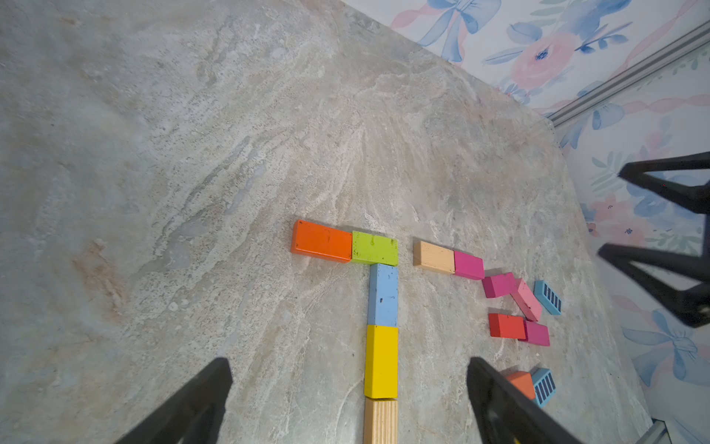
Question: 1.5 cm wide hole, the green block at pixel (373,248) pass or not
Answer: No.

